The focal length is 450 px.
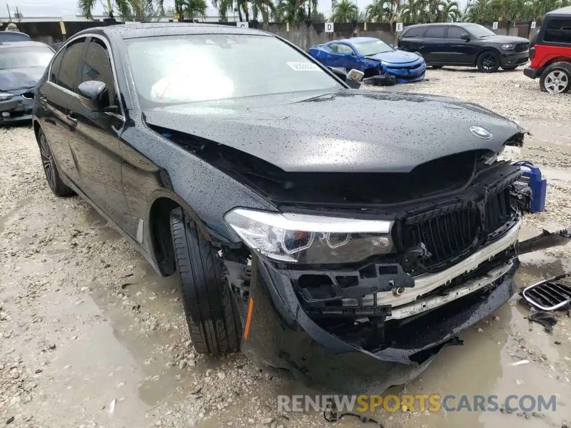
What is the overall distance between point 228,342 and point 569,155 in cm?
509

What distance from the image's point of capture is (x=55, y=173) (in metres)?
4.64

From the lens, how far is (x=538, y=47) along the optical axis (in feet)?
31.5

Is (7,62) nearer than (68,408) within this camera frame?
No

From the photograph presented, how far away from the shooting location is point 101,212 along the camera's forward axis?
337cm

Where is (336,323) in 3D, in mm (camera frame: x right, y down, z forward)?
(192, 413, 1688)

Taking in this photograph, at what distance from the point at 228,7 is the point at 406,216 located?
33972 mm

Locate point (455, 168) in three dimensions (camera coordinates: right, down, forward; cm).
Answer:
(76, -20, 201)

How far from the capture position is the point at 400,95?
2.83 metres

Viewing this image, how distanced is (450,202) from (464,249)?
253mm

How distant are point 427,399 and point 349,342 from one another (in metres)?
0.66

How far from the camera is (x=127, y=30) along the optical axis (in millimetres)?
3094

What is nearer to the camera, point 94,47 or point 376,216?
point 376,216

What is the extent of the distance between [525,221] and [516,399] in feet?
7.03

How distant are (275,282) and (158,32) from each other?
2.27m

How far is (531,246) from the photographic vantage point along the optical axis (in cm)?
276

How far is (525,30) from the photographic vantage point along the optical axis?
2605 cm

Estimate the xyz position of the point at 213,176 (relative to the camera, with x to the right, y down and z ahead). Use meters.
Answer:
(-0.31, -0.16, 1.94)

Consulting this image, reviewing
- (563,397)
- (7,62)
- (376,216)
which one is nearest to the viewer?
(376,216)

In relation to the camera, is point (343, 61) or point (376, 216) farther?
point (343, 61)

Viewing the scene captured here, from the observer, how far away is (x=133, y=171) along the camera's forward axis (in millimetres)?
2502

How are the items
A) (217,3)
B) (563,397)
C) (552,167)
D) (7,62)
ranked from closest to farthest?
1. (563,397)
2. (552,167)
3. (7,62)
4. (217,3)

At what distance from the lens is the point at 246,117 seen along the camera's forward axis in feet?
7.43
